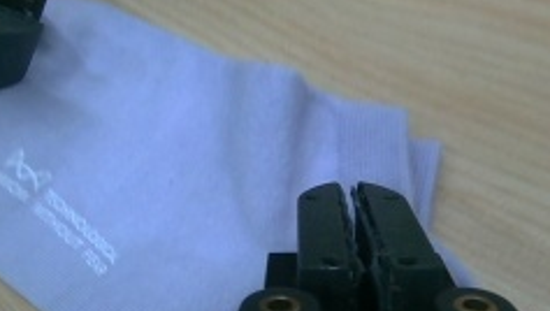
1. Need depth of the spot at (152, 59) from the camera. Measure in centimeters.
16.2
2. Need depth of the spot at (525, 126) from the camera. Measure in centimeters.
13.0
3. Need depth of the spot at (279, 217) from the camera. Measure in centimeters.
10.6
4. Need depth of the spot at (328, 145) from the camera. Measure in centimeters.
11.8
5. Need depth of the spot at (504, 175) from the camera. Measure in centimeters.
12.4
6. Need depth of the spot at (321, 228) from the camera. Measure in centimeters.
8.6
7. Tell me the distance from the viewpoint to the spot at (189, 182). Measure in centimeters.
12.0
8. how far is the spot at (328, 145) from the spot at (279, 217) in real life
Measure in centimeters.
2.3
